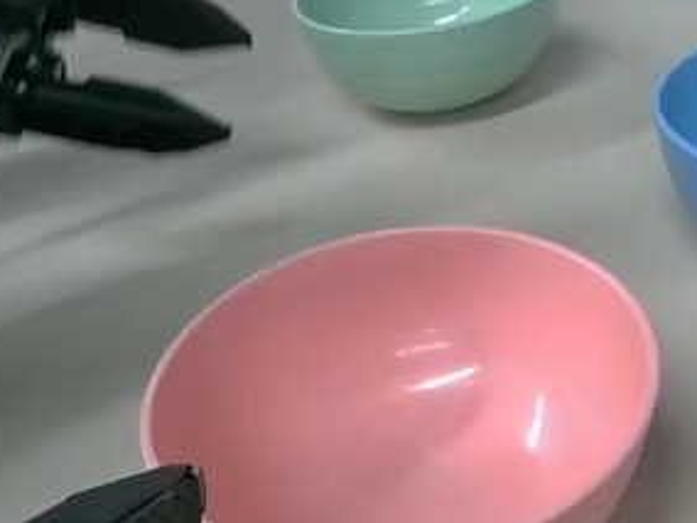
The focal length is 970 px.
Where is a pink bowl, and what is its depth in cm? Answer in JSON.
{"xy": [411, 411], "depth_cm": 30.1}
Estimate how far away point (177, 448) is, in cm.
23.9
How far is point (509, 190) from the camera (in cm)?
40.7
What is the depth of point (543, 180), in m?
0.410
